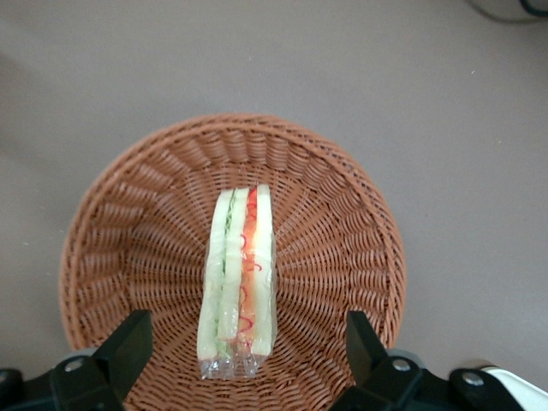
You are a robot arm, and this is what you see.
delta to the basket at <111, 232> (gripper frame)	136 mm left, 9 mm up and 140 mm forward.
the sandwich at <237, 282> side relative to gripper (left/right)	Left.
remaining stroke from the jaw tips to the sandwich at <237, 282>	67 mm.
